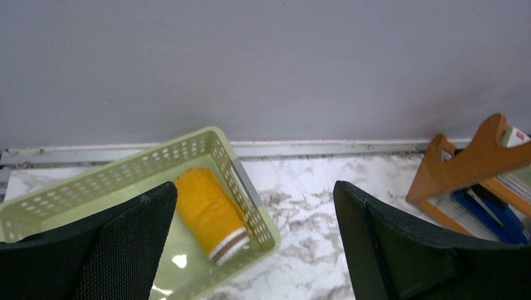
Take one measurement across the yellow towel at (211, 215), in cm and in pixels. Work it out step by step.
True size ≈ 13.8 cm
Edge pixels: (181, 174), (237, 251)
Apparent size = √((237 − 181)² + (251 − 174)²) = 95 px
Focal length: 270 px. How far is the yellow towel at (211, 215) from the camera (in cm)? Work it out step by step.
Depth = focal length × true size ÷ apparent size = 270 × 13.8 ÷ 95 = 39.2 cm
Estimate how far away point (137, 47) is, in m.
0.281
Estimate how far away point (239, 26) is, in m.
0.276
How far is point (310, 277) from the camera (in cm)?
44.2
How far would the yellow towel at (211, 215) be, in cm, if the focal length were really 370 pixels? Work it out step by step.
Depth = focal length × true size ÷ apparent size = 370 × 13.8 ÷ 95 = 53.7 cm
